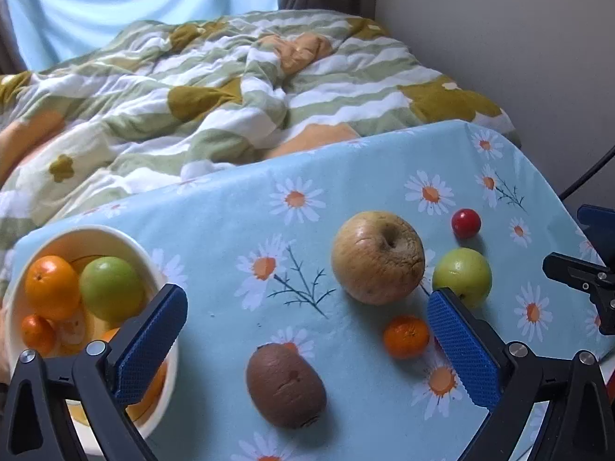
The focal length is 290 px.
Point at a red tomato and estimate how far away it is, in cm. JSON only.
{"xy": [467, 222], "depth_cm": 25.0}
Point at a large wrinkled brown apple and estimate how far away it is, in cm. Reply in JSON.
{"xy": [376, 251], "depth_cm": 18.4}
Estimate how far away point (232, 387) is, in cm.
17.9
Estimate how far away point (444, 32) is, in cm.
81.2
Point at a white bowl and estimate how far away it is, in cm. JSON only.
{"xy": [89, 241], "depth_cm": 20.4}
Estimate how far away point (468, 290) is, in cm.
19.1
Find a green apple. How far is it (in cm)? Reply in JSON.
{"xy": [462, 270], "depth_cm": 19.7}
